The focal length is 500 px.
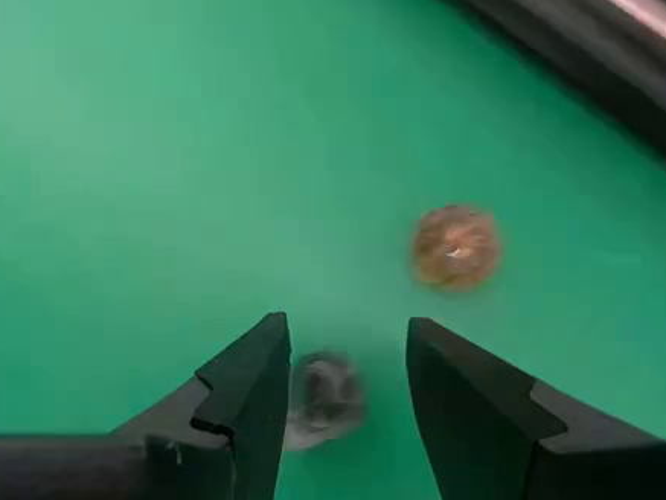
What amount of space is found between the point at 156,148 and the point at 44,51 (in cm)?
5.5

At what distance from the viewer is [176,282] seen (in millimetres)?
144

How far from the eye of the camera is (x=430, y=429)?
3.56 inches

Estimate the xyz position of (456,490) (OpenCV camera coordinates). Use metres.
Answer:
(0.020, 0.039, 0.080)

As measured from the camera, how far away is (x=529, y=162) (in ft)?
0.515

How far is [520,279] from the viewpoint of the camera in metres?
0.147

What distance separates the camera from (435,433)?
8.8cm

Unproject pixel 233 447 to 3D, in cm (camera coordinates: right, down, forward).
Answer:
(-1.2, 2.4, 6.0)

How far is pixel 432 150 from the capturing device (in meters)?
0.158

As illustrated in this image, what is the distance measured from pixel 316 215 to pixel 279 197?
0.50 inches

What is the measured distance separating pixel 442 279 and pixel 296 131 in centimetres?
6.4

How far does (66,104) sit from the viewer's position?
0.157m

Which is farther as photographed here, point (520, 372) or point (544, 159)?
point (544, 159)

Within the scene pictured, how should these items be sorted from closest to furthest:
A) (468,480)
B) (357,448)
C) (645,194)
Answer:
(468,480), (357,448), (645,194)

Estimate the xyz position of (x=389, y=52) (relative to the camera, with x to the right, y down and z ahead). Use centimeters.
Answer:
(1.8, -6.6, 16.6)

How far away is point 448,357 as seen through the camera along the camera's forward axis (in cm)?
8.3

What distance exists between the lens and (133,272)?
0.473 ft

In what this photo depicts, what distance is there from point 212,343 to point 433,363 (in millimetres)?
75

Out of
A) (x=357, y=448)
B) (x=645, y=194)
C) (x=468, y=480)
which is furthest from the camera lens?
(x=645, y=194)

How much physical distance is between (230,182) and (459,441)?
0.104m
